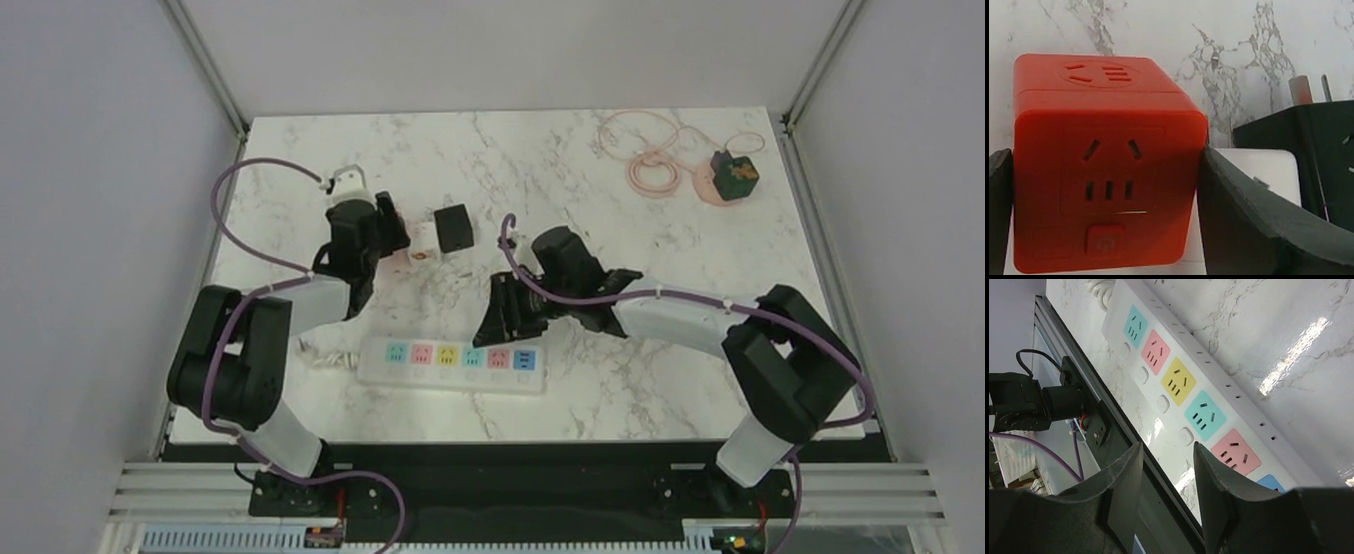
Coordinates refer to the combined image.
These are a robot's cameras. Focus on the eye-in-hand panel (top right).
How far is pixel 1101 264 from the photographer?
0.146m

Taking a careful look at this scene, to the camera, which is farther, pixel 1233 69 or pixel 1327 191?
pixel 1233 69

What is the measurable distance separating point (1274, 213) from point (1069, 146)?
0.194 feet

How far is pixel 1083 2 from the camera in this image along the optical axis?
23.0 cm

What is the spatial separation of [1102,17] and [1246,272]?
0.168 m

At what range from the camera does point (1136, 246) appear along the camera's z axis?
5.78 inches

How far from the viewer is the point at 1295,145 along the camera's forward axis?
20.0 cm

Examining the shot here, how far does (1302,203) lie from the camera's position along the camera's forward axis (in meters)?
0.199

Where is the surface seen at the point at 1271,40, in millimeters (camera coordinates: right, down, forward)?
(58, -58, 269)

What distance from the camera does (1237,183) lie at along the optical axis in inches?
4.59

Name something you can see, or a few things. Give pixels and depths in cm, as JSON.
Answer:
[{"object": "red cube adapter", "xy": [1106, 161], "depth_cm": 13.1}]

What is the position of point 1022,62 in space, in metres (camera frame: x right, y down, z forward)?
(-0.056, -0.028, 0.160)

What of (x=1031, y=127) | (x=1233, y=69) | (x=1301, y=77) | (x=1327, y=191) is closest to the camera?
(x=1031, y=127)

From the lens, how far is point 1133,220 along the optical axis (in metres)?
0.142

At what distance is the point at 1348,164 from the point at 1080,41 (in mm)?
138

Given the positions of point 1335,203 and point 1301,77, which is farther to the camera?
point 1301,77

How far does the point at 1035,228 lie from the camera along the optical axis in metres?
0.133
